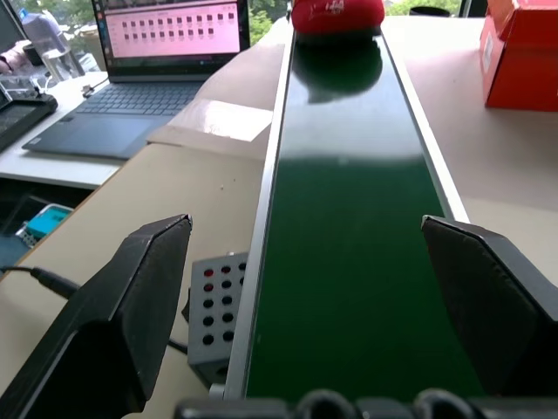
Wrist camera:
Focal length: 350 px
Please estimate how far the point at (283, 187) lies from the belt located at (349, 218).
A) 37mm
B) 74mm
C) 18mm
D) 9mm
A) 37mm

Estimate how far from the lens the belt located at (349, 218) is.
A) 151mm
B) 241mm
C) 386mm
A) 151mm

Is the separation between the point at (283, 187) and the camera under 200mm?
A) No
B) Yes
B) Yes

Can you tell if the point at (228, 286) is closer to the camera than the point at (273, 307)?
A) No
B) Yes
A) No

I need to know which of the point at (229, 264) and the point at (319, 58) is farther from the camera.
A) the point at (229, 264)
B) the point at (319, 58)
B) the point at (319, 58)

